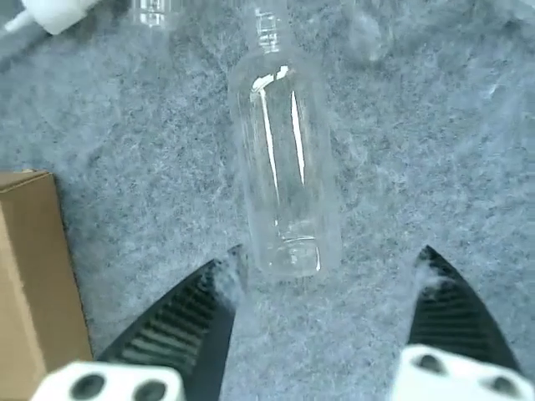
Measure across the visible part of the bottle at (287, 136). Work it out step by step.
Real size ≈ 4.6 cm
Endpoints: (236, 145), (329, 130)
Size in the image = √((329 − 236)² + (145 − 130)²) = 94 px
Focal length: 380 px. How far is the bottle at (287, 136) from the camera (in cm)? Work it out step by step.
Depth = focal length × real size / size in the image = 380 × 4.6 / 94 = 18.6 cm
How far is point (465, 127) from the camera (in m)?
0.17
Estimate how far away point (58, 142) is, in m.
0.19
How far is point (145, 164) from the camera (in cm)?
19.3
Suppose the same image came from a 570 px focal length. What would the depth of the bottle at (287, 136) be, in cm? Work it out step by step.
Depth = focal length × real size / size in the image = 570 × 4.6 / 94 = 27.9 cm
